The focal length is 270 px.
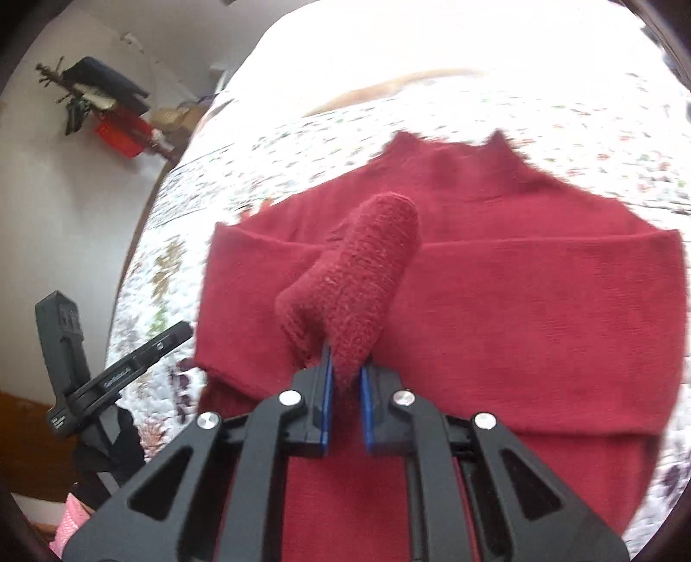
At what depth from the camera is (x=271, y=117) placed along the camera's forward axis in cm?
42.3

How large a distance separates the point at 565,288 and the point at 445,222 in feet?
0.377

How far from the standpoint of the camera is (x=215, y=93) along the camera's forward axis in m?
1.364

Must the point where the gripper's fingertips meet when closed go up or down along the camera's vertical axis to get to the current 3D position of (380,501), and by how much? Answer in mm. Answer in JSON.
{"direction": "down", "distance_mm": 113}

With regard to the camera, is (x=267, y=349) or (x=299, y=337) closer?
(x=299, y=337)

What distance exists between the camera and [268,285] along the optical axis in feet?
0.731

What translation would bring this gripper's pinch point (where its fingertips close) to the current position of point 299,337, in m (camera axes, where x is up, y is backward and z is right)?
(0.007, -0.012, -0.027)

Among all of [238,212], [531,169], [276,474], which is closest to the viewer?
[276,474]

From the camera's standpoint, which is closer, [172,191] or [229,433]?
[229,433]

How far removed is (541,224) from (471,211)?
0.209ft

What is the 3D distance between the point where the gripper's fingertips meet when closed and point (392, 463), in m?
0.085

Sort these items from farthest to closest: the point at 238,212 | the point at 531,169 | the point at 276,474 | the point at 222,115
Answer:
the point at 222,115 → the point at 238,212 → the point at 531,169 → the point at 276,474

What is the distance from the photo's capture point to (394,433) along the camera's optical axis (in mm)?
67

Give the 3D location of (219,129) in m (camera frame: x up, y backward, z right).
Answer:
(0.385, -0.527, -0.320)

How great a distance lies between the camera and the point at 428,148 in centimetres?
24.1

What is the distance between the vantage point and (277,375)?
19.4 cm

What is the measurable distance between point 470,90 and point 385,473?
1.359 feet

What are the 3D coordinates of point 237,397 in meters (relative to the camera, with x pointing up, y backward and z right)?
(-0.103, -0.210, -0.099)

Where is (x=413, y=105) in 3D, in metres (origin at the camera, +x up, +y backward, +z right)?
(0.229, -0.278, 0.086)

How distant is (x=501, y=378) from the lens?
0.504 feet

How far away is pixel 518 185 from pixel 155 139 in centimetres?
214.2

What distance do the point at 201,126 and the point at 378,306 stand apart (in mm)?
828

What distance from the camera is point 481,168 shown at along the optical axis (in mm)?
208

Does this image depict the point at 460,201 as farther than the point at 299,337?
Yes

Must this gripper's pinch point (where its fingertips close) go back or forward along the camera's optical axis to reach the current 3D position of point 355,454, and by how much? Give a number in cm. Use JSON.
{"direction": "forward", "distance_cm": 2.5}

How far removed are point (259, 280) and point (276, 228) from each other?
89 millimetres

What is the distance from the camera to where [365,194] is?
255 millimetres
